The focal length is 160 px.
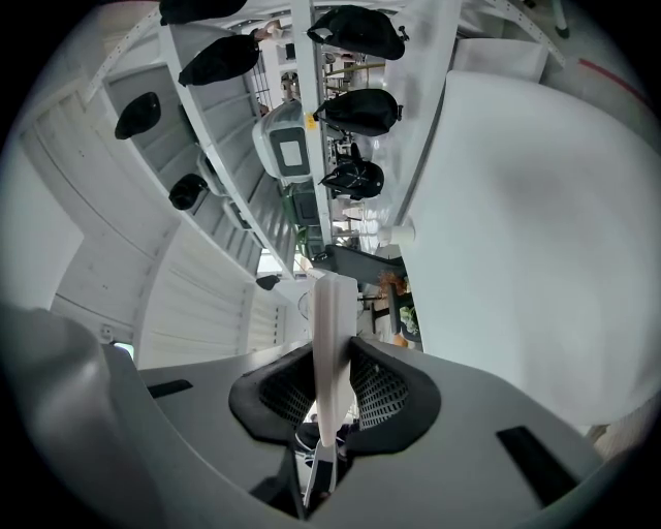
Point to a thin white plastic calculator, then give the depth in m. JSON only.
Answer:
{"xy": [333, 321], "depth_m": 0.087}

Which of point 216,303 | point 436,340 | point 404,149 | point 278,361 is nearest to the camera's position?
point 278,361

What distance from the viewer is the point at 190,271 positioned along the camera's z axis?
163.6 cm

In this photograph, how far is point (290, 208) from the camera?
0.920 metres

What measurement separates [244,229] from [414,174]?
1.115m

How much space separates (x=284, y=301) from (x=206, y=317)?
2683mm

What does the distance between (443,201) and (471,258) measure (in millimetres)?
172

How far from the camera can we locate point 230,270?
99.68 inches

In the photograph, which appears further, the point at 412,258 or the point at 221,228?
the point at 221,228

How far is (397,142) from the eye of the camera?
1.933ft

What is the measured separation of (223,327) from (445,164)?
10.233 feet

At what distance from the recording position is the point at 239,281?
109.14 inches

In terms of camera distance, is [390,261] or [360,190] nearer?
[360,190]

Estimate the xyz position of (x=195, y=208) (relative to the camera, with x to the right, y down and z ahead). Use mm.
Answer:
(-913, -367, 784)

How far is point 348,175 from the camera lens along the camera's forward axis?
1.823 ft

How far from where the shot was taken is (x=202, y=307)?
5.883 ft

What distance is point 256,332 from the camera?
3.162 meters

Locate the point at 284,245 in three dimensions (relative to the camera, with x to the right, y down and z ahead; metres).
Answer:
(-0.470, -0.174, 1.389)
